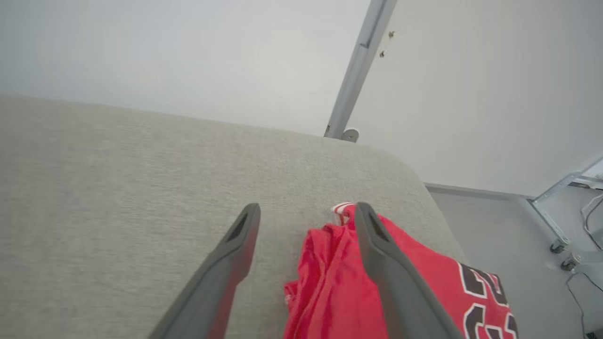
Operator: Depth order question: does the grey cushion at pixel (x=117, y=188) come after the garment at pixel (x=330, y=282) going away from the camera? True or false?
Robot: true
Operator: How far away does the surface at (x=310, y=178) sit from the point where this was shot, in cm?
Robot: 30 cm
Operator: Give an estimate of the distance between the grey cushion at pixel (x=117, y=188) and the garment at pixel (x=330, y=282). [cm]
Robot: 21 cm
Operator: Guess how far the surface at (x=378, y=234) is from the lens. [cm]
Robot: 9 cm
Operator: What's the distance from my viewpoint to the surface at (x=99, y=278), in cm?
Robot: 16 cm
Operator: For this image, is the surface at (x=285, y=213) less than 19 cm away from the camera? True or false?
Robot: false
